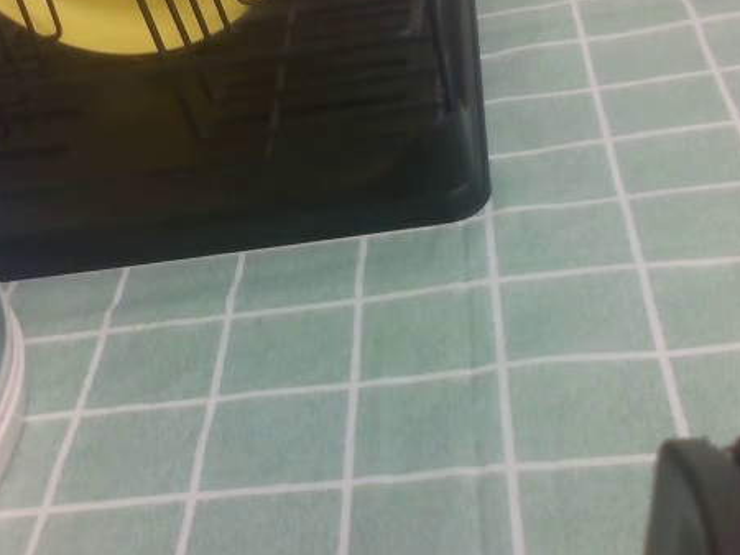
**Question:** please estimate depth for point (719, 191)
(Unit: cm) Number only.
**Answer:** 34.6

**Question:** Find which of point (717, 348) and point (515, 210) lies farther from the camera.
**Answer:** point (515, 210)

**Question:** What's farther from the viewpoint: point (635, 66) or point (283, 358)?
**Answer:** point (635, 66)

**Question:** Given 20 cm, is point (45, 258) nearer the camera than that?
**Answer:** no

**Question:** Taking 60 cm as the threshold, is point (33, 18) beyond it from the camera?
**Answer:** no

